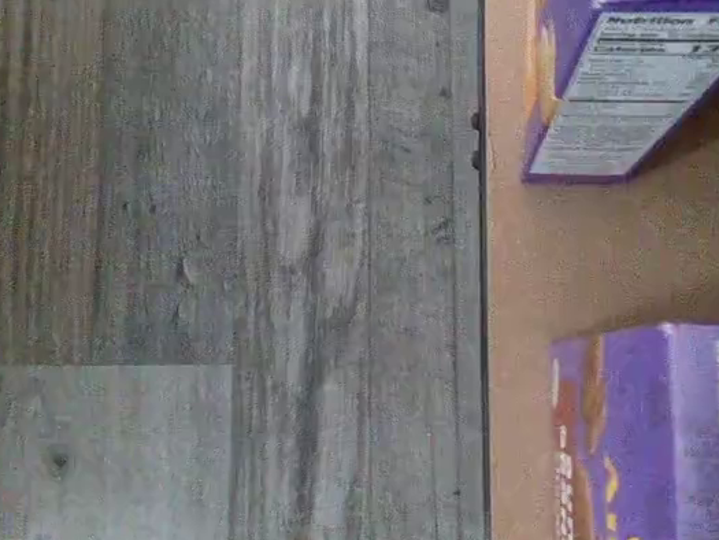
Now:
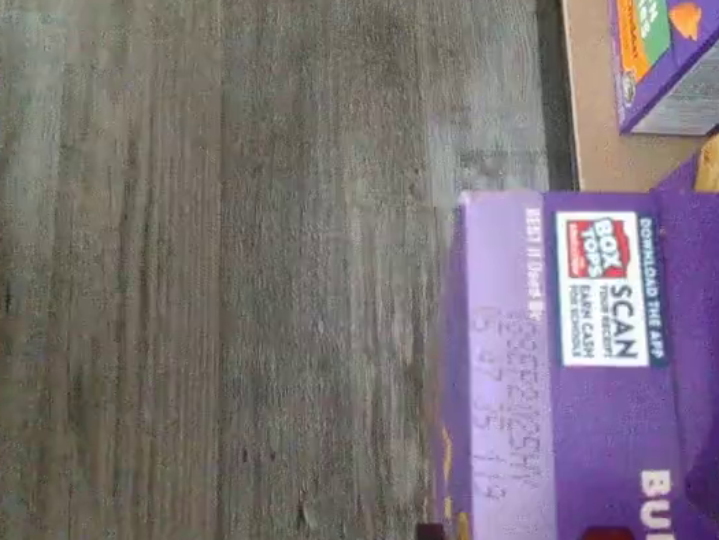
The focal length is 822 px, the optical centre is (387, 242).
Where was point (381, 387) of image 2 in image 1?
[272, 141]
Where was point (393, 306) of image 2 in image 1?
[291, 53]
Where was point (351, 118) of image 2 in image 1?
out of view
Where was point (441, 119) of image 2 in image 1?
out of view
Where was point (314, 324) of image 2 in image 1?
[202, 72]
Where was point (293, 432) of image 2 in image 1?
[176, 186]
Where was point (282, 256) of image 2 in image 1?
[171, 0]
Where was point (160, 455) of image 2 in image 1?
[40, 205]
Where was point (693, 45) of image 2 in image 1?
out of view
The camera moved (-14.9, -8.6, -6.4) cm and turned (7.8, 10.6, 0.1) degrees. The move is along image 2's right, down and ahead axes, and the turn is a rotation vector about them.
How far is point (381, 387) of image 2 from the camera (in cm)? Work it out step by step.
Match in image 1: (272, 141)
Lens distortion: small
Corrected for the turn = (272, 141) rotated by (-7.8, -10.6, -0.1) degrees = (112, 252)
Parallax in x = 112 − 381 = -269 px
Pixels from centre = 112 − 387 = -275 px
Depth = (focal length × move right − pixels from centre × move ahead) ÷ parallax = (822 × (-14.9) − (-275) × (-6.4)) ÷ (-269) = (-12247.8 − 1760) ÷ (-269) = -14007.8 ÷ (-269) = 52.1 cm
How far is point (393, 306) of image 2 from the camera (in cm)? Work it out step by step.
Match in image 1: (291, 53)
Lens distortion: small
Corrected for the turn = (291, 53) rotated by (-7.8, -10.6, -0.1) degrees = (135, 163)
Parallax in x = 135 − 393 = -258 px
Pixels from centre = 135 − 387 = -252 px
Depth = (focal length × move right − pixels from centre × move ahead) ÷ parallax = (822 × (-14.9) − (-252) × (-6.4)) ÷ (-258) = (-12247.8 − 1612.8) ÷ (-258) = -13860.6 ÷ (-258) = 53.7 cm
